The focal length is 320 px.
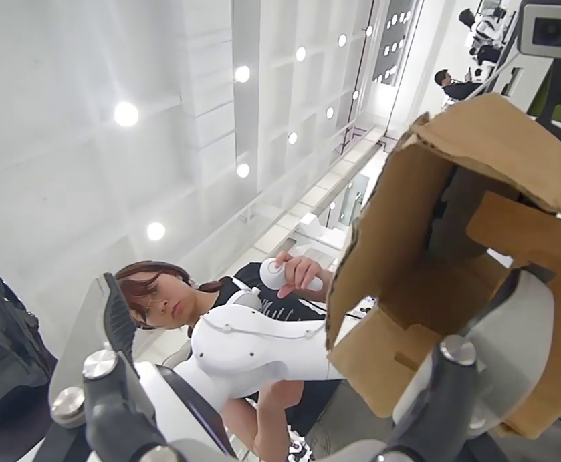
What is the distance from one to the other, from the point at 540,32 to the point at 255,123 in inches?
185.61

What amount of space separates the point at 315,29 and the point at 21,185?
4.319 meters

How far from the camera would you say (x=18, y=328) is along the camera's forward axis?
1.312ft

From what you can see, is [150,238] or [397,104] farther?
[397,104]

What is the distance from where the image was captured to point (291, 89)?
4920 mm

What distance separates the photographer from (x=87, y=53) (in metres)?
3.061

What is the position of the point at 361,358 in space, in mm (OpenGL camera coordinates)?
(35, -54, -131)

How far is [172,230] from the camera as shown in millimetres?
4450

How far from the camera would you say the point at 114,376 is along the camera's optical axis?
0.240 feet

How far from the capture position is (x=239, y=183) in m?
4.969

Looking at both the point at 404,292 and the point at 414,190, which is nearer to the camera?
the point at 414,190

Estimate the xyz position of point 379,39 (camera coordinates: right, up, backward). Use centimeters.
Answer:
(166.0, 322.8, -533.1)

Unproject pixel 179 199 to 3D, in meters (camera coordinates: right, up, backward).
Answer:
(-1.338, 0.429, -4.322)

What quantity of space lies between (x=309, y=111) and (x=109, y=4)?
3.096m

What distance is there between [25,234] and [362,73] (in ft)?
18.240

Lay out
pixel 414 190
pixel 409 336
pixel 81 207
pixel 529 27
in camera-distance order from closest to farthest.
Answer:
pixel 414 190
pixel 409 336
pixel 529 27
pixel 81 207

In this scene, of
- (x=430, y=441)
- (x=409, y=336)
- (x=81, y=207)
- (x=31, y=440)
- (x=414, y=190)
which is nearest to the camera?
(x=430, y=441)

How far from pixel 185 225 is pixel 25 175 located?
1.942m

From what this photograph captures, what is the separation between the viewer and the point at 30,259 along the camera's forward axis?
128.52 inches

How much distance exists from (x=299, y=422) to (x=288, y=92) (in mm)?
4929

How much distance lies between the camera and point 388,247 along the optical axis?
120 mm

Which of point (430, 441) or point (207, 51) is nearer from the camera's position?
point (430, 441)

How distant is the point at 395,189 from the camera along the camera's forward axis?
99 millimetres
